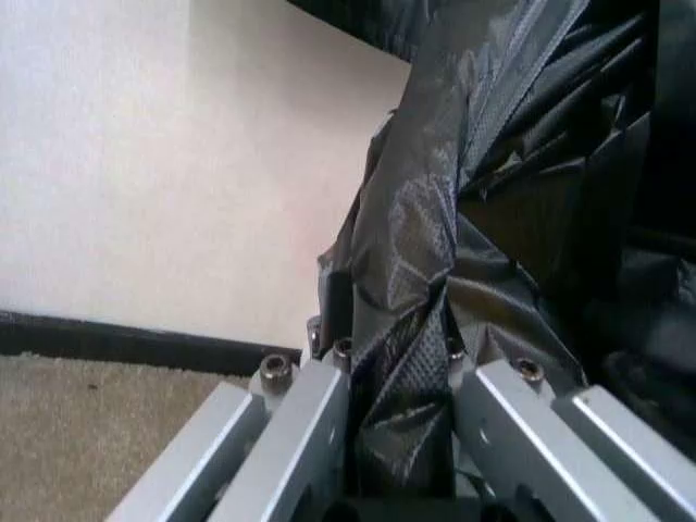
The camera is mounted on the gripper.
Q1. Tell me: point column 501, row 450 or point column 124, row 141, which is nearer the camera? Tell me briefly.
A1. Point column 501, row 450, I think.

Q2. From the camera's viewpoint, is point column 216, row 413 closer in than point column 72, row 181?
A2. Yep

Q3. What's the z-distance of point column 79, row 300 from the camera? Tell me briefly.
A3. Looks like 41.8 cm.

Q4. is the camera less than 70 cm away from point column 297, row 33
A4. Yep

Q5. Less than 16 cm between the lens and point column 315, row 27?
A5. Nope

